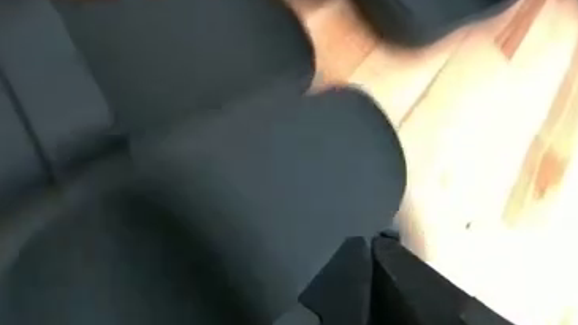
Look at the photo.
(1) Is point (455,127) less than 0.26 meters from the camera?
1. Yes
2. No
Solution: 2. No
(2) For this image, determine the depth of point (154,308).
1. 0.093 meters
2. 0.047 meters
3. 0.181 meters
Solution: 3. 0.181 meters
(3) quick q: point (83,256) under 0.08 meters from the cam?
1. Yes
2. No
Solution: 2. No
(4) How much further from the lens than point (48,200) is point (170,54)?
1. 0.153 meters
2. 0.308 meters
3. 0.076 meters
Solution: 3. 0.076 meters
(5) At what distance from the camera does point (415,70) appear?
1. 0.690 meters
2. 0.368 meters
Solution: 2. 0.368 meters
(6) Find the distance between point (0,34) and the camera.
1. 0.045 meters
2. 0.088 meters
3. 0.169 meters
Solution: 3. 0.169 meters
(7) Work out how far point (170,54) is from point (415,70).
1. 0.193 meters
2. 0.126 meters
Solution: 1. 0.193 meters
